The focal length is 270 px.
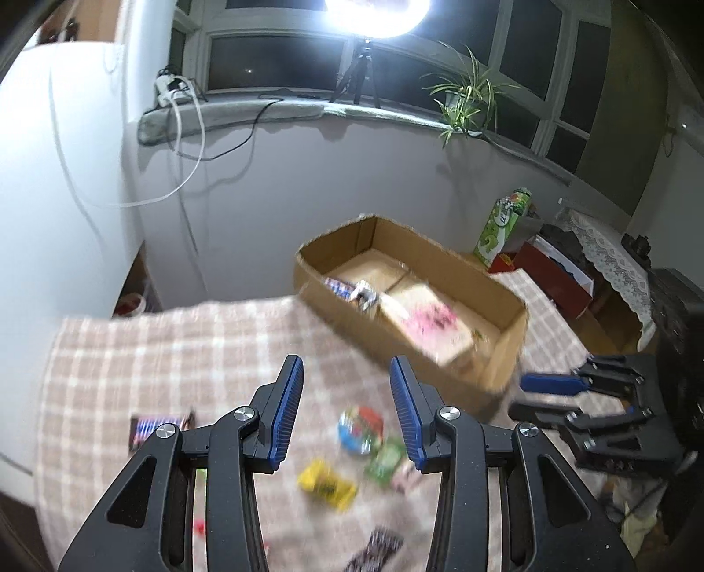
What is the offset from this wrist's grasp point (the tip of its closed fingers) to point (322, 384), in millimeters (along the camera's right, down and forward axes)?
(-23, 52, 114)

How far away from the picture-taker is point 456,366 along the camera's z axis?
24.7 cm

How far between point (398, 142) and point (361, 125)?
0.11 meters

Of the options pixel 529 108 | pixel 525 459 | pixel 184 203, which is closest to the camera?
pixel 525 459

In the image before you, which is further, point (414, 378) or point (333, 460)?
point (333, 460)

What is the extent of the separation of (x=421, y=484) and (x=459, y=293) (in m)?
0.25

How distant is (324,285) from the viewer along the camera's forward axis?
0.26 meters

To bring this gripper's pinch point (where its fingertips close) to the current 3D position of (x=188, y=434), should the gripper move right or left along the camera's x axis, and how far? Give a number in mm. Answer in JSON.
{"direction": "left", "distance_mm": 49}

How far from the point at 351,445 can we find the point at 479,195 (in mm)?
841

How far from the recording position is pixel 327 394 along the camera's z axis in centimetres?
23.9

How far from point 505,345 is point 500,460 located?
0.26 m

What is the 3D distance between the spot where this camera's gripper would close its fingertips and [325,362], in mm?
139

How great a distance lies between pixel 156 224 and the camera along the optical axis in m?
0.54

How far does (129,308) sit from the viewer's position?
525 mm

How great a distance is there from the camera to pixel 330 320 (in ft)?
0.97

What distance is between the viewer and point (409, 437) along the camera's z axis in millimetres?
74

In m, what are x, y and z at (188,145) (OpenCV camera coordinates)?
(-0.337, -0.313, 0.442)

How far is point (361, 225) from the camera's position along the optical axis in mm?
365

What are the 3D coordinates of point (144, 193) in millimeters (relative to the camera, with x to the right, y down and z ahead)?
(-476, -231, 472)

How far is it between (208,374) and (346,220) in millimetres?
562

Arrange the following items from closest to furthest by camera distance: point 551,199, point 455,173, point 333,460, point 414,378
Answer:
point 414,378 < point 333,460 < point 455,173 < point 551,199

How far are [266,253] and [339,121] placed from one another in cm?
38.6

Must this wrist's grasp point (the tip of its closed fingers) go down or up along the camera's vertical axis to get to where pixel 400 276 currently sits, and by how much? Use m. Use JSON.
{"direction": "up", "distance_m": 0.057}

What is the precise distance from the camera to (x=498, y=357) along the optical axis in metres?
0.27

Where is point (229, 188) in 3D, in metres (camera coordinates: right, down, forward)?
(-0.271, -0.239, 0.551)

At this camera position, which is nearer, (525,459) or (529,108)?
(525,459)

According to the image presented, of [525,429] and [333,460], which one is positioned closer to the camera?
[525,429]
